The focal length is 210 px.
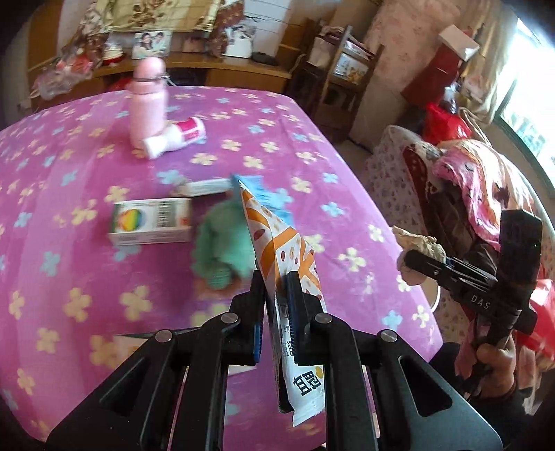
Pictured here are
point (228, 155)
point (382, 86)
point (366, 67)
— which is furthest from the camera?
point (382, 86)

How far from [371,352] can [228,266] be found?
5.89 inches

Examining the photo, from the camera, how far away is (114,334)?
0.511 feet

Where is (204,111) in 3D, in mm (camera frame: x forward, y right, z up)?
(460, -178, 288)

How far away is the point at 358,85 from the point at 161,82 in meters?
1.520

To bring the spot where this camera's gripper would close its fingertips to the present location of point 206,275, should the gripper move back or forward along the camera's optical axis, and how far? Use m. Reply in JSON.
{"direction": "forward", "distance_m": 0.055}

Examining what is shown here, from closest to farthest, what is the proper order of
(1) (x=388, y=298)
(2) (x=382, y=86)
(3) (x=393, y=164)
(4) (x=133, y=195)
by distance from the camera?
1. (4) (x=133, y=195)
2. (1) (x=388, y=298)
3. (3) (x=393, y=164)
4. (2) (x=382, y=86)

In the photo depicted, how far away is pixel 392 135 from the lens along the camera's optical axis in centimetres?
84.8

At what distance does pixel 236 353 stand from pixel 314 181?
37.7 centimetres

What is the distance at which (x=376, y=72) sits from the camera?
3.937 ft

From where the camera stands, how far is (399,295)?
29.9 cm

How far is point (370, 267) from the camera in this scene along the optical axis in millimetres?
317

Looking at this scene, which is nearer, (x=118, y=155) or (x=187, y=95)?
(x=118, y=155)

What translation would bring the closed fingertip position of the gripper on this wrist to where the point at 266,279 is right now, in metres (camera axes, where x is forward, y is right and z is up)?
(-0.023, -0.004, 0.008)

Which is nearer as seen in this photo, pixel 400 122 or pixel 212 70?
pixel 212 70

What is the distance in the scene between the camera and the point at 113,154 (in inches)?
11.59

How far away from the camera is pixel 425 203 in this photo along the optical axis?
2.345 ft

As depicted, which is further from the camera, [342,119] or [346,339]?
[342,119]

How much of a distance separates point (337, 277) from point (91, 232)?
1.144ft

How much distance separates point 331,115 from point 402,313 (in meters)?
1.412

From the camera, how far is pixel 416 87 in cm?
108.2

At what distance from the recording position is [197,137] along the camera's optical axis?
0.348 meters

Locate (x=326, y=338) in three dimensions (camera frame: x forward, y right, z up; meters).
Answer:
(0.068, 0.019, -0.040)

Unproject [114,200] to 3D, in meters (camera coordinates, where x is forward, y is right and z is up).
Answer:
(0.247, -0.236, 0.039)

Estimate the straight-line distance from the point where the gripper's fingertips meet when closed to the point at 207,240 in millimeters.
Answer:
112

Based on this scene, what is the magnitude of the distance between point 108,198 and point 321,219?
34.0cm

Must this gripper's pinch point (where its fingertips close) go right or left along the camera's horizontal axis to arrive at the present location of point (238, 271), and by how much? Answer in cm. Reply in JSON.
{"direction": "left", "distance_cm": 3.3}
